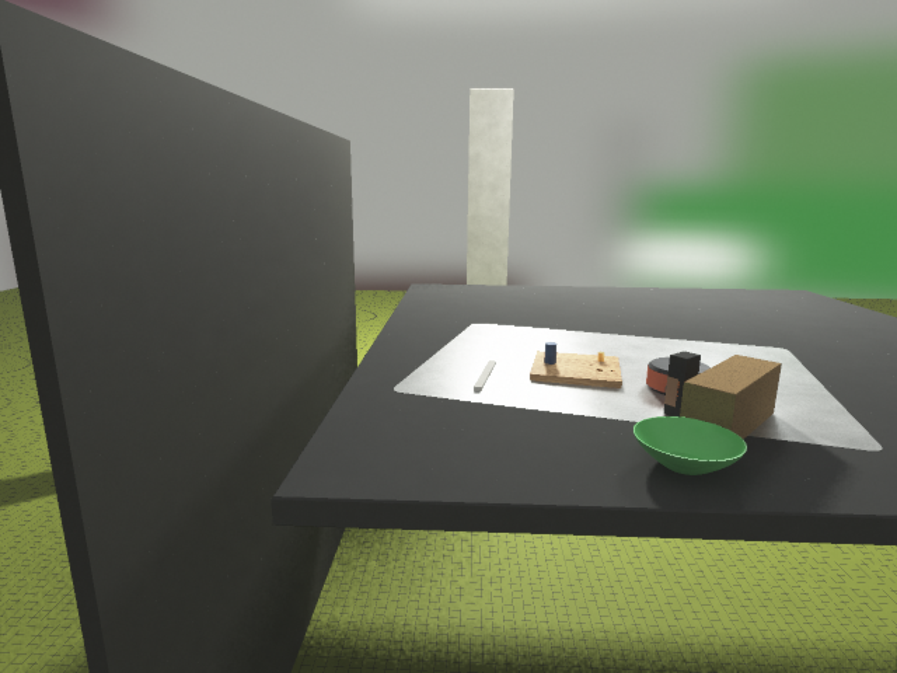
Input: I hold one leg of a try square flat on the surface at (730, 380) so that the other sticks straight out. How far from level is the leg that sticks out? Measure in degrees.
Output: 90
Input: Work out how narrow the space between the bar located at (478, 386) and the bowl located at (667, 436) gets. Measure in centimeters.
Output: 23.5
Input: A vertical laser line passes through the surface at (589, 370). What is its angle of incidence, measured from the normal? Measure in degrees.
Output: 0
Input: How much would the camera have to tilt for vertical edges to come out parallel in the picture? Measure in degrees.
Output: 15
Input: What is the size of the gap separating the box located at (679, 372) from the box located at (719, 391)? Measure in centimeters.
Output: 1.6
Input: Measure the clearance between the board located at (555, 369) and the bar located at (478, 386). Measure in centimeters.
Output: 5.8
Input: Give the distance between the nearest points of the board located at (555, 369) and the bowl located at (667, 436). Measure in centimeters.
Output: 17.6
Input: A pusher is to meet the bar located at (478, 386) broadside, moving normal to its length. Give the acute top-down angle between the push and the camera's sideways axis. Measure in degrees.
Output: 13
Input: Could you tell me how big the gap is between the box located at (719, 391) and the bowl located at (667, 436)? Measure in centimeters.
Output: 0.5
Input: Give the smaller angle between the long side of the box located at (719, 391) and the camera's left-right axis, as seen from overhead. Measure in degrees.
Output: 45
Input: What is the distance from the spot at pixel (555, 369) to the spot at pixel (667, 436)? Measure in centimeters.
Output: 25.5
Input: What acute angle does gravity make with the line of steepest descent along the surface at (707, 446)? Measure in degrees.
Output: 50
